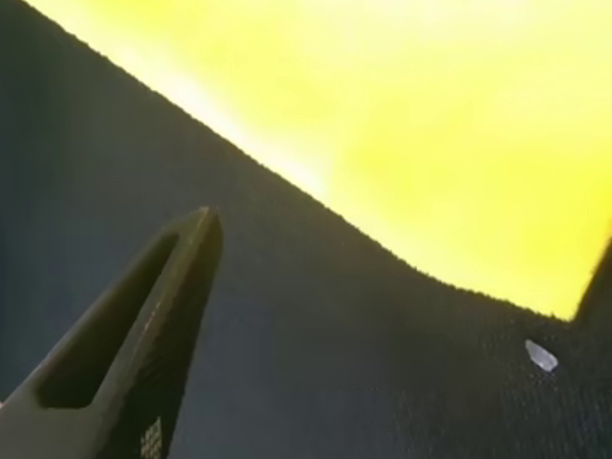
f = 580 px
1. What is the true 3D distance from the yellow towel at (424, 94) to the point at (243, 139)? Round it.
It comes to 6 centimeters.
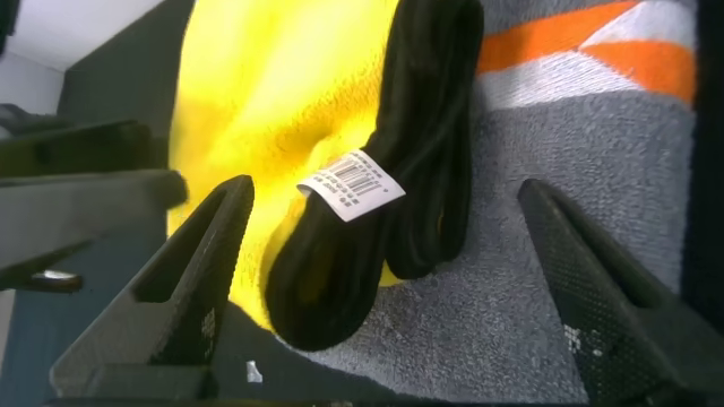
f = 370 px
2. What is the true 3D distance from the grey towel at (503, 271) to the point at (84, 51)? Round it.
It comes to 74 centimeters.
